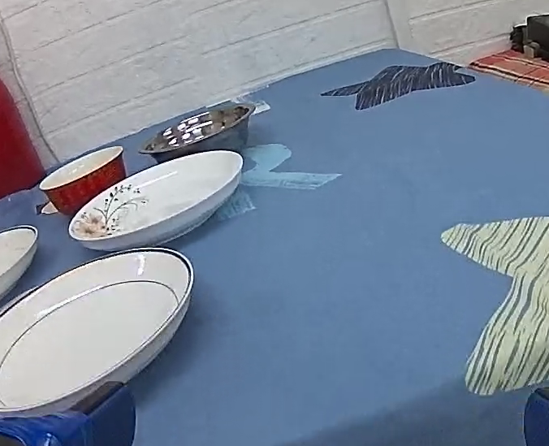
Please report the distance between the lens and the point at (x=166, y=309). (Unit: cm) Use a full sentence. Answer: The image puts the point at (x=166, y=309) at a depth of 37.7 cm.
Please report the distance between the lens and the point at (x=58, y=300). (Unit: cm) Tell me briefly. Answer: The point at (x=58, y=300) sits 42.7 cm from the camera.
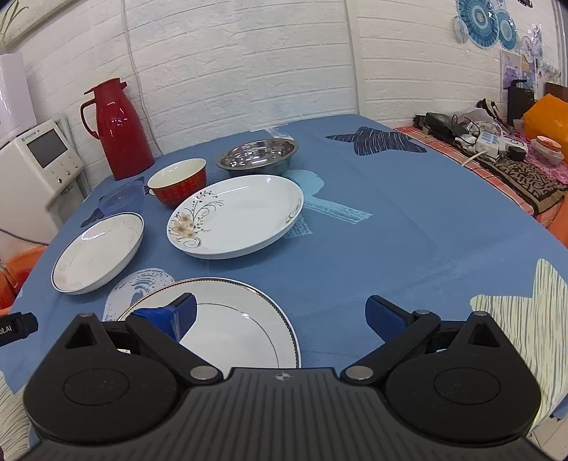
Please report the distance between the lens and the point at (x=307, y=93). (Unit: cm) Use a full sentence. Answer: The image puts the point at (x=307, y=93) at a depth of 70.8 cm.
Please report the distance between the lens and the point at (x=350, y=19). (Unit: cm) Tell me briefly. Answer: The point at (x=350, y=19) sits 58.2 cm from the camera.
